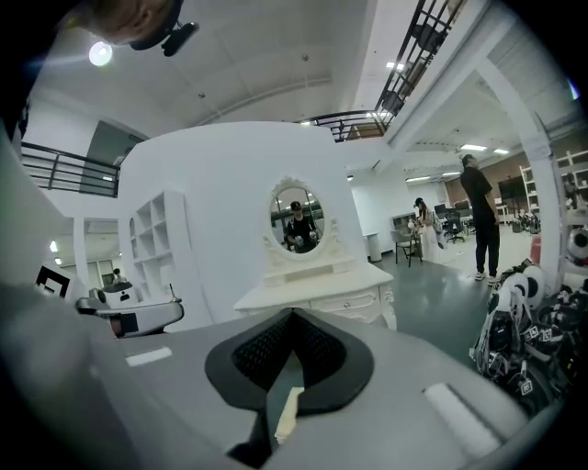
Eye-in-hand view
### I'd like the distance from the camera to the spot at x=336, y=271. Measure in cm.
101.5

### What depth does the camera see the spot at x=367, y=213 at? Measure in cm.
364.2

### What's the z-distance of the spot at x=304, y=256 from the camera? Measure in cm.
115.5

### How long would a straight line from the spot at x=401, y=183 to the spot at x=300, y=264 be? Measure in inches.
175.9

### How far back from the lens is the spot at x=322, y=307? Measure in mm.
764

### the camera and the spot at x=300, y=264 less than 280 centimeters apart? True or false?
True

